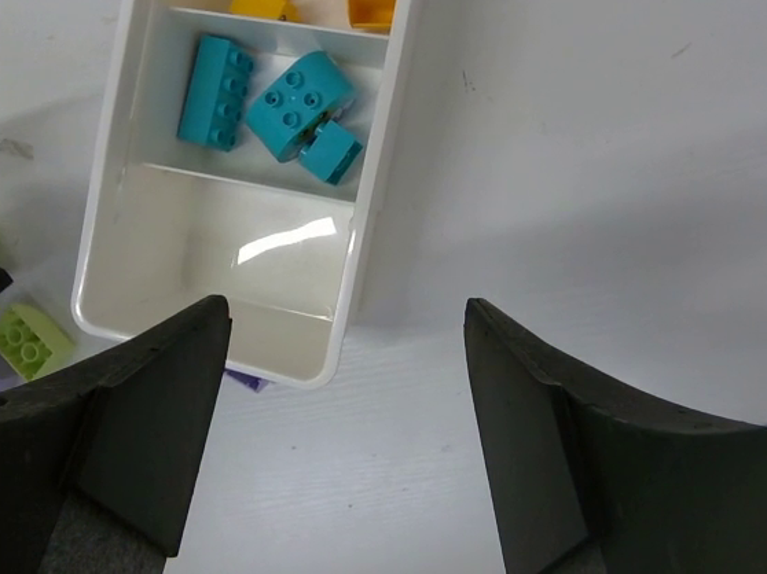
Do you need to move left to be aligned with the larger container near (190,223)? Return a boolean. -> True
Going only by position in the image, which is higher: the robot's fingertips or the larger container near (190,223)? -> The larger container near (190,223).
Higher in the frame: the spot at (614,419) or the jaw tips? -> The jaw tips.
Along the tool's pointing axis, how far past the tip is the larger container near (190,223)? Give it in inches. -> Approximately 6.2 in.
